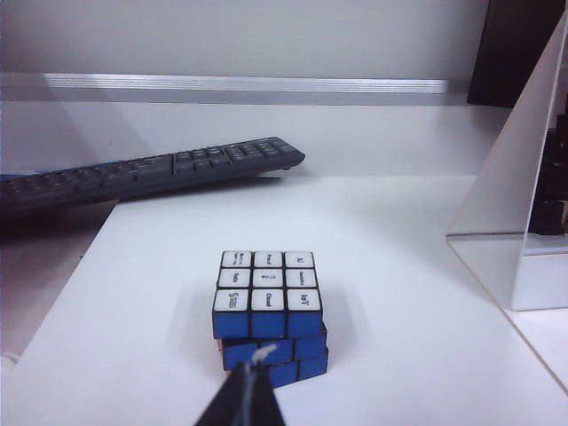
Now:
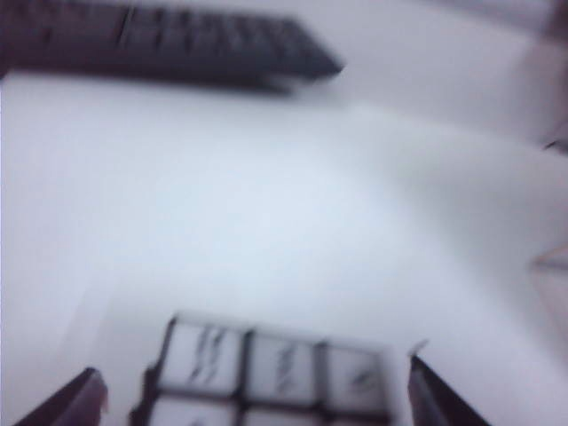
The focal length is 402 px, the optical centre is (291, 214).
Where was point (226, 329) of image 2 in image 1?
[245, 252]
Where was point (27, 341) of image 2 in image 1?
[161, 301]
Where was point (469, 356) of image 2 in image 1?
[396, 284]
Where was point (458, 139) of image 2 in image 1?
[400, 182]
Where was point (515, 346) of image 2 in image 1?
[427, 278]
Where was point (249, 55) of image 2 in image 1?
[248, 162]
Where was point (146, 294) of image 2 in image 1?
[211, 279]
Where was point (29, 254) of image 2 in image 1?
[152, 272]
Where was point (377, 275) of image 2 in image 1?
[339, 257]
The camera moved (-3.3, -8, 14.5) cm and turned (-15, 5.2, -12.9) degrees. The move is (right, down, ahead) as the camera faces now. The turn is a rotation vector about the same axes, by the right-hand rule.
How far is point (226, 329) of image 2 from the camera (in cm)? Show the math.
In image 1: (245, 252)
Lens distortion: small
With the camera's turn undone = (245, 252) rotated by (15, -5.2, 12.9) degrees = (211, 131)
Shift in y = 131 − 329 = -198 px
Pixels from centre = 131 − 214 = -83 px
Depth = (focal length × move down − pixels from centre × move ahead) / shift = (402 × (-8) − (-83) × 14.5) / (-198) = (-3216 − (-1203.5)) / (-198) = -2012.5 / (-198) = 10.2 cm
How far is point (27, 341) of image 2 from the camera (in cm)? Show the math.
In image 1: (161, 301)
Lens distortion: small
With the camera's turn undone = (161, 301) rotated by (15, -5.2, 12.9) degrees = (117, 160)
Shift in y = 160 − 341 = -181 px
Pixels from centre = 160 − 214 = -54 px
Depth = (focal length × move down − pixels from centre × move ahead) / shift = (402 × (-8) − (-54) × 14.5) / (-181) = (-3216 − (-783)) / (-181) = -2433 / (-181) = 13.4 cm
